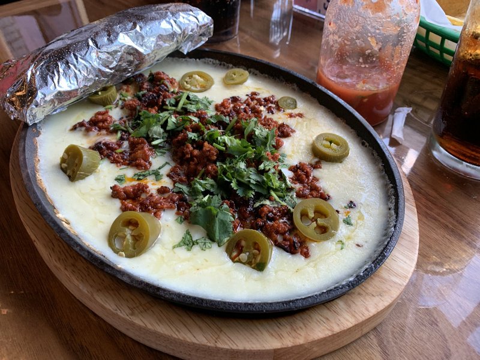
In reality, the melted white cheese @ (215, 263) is 14.4 cm wide.
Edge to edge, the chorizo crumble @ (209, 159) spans 9.2 cm.
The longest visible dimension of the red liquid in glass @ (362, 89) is 6.5 cm.
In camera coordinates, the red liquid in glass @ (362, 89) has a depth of 47.0 cm.
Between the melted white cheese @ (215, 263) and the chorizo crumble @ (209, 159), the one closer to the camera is the melted white cheese.
